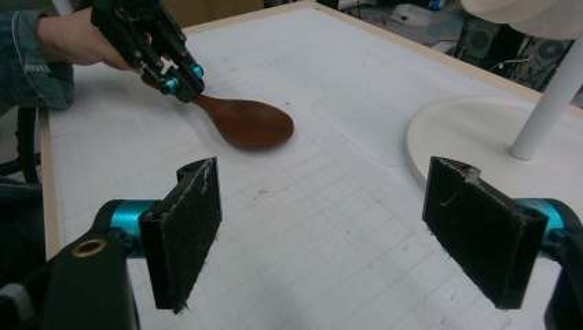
* **viewer distance to the point at (278,77):** 42.5 centimeters
* **distance from camera to the point at (109,146):** 32.7 centimeters
* **the point at (94,212) distance from lens:** 26.3 centimeters
* **the point at (321,101) z-depth:** 37.8 centimeters
* **the point at (413,150) depth value:** 28.9 centimeters
